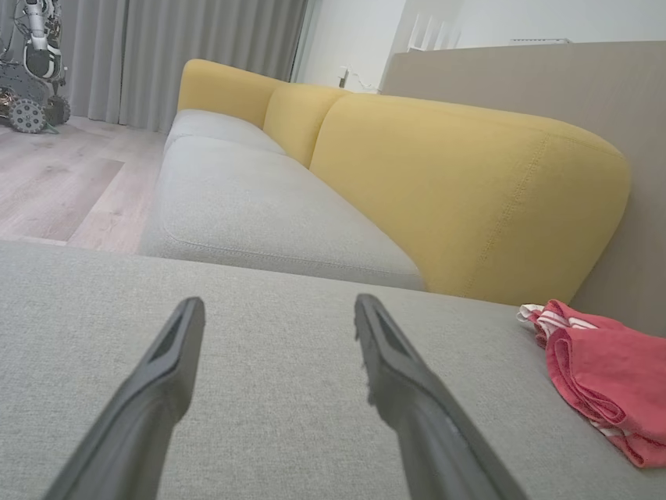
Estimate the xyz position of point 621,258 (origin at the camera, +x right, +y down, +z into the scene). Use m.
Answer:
(0.589, 0.019, 0.860)

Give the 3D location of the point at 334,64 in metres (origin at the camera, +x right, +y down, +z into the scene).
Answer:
(0.003, -1.181, 2.531)

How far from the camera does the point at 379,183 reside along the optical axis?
1154 millimetres

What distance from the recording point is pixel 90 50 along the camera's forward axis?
2.92 metres

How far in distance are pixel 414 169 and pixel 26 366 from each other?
0.92 m

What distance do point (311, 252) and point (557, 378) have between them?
16.48 inches

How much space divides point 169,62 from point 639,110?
3323mm

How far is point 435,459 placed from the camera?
0.207 feet

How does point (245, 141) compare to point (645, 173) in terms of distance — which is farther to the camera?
point (245, 141)

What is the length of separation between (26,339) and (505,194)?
2.520ft

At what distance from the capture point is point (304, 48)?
3.22 m

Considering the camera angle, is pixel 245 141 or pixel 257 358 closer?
pixel 257 358

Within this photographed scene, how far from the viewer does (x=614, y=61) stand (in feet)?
3.08

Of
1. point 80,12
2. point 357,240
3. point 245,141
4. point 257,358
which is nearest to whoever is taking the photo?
point 257,358

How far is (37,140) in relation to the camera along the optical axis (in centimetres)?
206.0

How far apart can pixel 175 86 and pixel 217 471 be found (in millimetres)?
3653

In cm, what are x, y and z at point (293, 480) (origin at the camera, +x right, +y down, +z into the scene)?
(-2.4, 14.6, 23.0)

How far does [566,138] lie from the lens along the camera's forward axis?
75.9cm

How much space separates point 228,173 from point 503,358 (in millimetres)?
778

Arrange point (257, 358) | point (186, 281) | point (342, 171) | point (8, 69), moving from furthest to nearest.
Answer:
1. point (8, 69)
2. point (342, 171)
3. point (186, 281)
4. point (257, 358)

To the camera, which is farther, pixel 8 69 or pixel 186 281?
pixel 8 69

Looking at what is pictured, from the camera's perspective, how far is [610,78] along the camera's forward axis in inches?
37.08

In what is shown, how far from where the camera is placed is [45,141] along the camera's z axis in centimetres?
208.6
